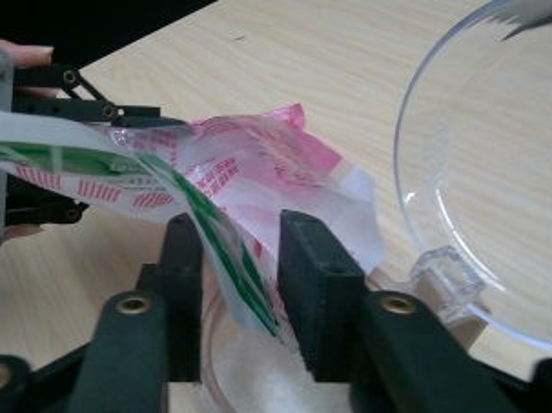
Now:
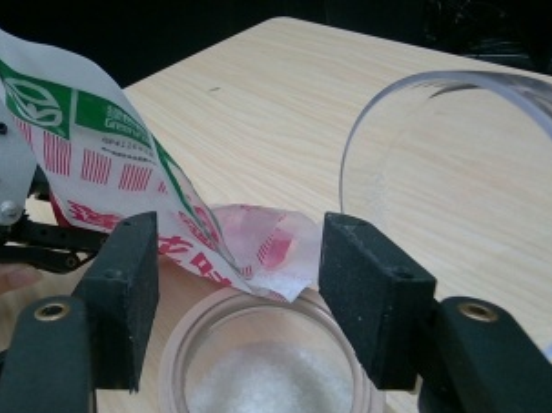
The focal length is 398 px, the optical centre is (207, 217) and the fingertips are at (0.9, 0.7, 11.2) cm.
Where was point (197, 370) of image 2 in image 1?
[221, 334]
